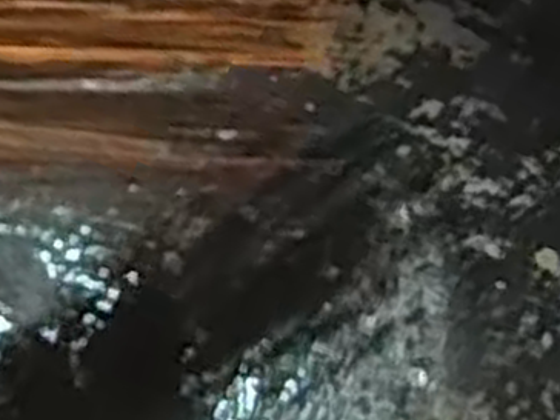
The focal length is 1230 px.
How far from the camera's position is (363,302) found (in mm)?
635

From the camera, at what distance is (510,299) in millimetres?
631

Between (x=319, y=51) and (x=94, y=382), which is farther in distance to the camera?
(x=319, y=51)

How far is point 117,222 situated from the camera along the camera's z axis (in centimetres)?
65.9

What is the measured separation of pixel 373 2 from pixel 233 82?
3.95 inches

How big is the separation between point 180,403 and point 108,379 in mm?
40

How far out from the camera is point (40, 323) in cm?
64.0

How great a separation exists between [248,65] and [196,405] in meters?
0.197

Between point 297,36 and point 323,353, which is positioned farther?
point 297,36

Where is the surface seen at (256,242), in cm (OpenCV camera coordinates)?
(-1.2, 1.7, 65.4)

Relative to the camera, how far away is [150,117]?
0.677m

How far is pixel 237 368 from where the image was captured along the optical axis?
2.042 ft

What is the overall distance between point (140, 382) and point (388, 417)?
12.5 cm

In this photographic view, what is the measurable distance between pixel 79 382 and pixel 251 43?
216 mm

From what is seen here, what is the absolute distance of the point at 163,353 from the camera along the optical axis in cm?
62.8

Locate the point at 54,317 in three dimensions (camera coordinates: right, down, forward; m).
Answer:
(-0.115, 0.055, 0.640)

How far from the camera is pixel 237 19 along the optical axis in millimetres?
702

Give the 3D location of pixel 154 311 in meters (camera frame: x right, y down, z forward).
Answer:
(-0.064, 0.052, 0.639)

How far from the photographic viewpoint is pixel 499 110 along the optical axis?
68.9 centimetres

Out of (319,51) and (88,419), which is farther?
(319,51)

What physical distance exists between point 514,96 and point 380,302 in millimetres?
152
